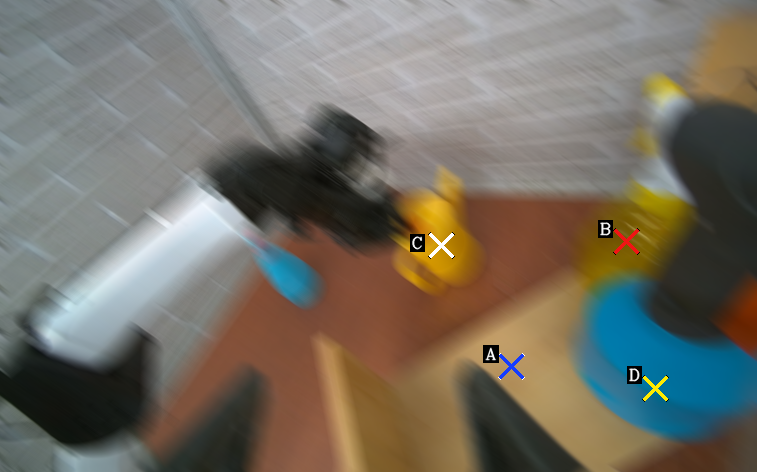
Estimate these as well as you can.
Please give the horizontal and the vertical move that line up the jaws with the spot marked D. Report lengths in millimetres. right by 192 mm, then down by 78 mm
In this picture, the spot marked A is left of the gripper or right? right
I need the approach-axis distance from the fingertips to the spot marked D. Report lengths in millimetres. 54 mm
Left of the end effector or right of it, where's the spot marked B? right
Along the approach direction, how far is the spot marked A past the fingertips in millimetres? 146 mm
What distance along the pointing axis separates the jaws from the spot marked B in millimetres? 154 mm
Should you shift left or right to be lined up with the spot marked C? right
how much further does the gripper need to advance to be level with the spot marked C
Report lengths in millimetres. 304 mm
